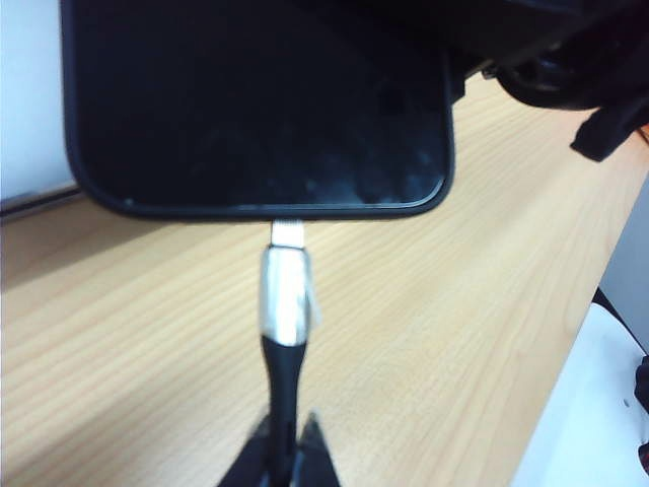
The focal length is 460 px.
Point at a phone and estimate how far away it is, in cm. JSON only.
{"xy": [226, 109], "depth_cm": 8.8}
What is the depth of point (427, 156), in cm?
10.2
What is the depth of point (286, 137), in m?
0.091
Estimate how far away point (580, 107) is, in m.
0.131
